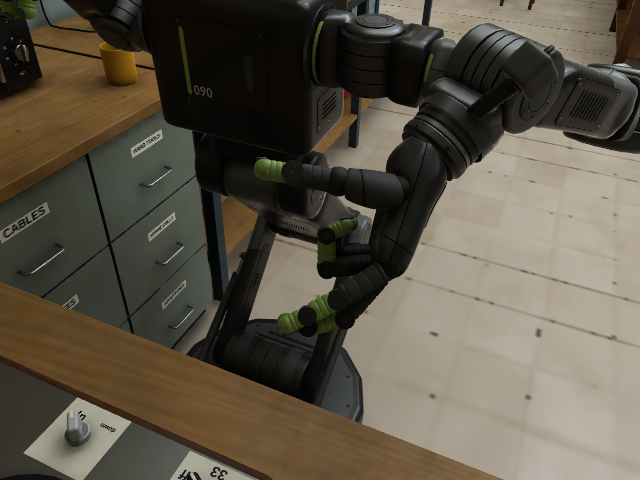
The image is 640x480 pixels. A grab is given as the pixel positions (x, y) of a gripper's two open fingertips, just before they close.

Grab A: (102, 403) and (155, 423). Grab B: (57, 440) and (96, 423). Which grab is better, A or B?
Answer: B

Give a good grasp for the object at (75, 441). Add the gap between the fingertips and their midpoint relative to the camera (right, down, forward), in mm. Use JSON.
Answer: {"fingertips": [[52, 447], [102, 422]], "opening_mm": 44, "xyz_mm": [-220, 177, 495]}

